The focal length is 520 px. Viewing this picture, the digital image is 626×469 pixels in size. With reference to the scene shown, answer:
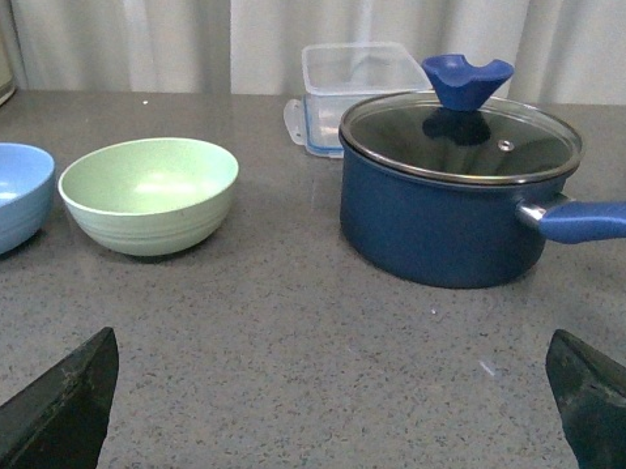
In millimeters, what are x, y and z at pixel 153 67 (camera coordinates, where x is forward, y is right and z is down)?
(725, -228, -239)

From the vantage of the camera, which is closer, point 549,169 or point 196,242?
point 549,169

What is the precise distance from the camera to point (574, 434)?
9.6cm

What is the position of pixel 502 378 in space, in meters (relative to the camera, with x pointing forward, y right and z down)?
(0.300, 0.106, 0.081)

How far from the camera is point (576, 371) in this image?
0.311 ft

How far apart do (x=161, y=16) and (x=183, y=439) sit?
599 millimetres

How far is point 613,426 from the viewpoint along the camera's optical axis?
8.6 centimetres

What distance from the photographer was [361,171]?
14.16 inches

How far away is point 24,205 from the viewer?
35.4cm

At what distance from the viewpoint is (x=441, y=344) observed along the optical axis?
321mm

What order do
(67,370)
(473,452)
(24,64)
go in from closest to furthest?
(67,370)
(473,452)
(24,64)

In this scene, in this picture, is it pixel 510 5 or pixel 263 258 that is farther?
pixel 510 5

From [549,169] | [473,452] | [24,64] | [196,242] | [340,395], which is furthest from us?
[24,64]

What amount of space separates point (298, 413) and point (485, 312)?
0.147 metres

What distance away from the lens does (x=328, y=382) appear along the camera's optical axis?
0.954ft

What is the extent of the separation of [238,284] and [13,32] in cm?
59.3

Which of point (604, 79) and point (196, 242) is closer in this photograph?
point (196, 242)

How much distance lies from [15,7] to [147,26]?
182 millimetres

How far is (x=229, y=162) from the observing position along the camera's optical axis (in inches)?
16.12

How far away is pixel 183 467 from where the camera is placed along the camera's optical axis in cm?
24.2

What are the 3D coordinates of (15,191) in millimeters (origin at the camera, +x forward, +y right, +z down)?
(422, -252, -36)

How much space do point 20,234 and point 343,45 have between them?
0.502 m

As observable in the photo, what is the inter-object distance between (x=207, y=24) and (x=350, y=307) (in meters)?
0.528
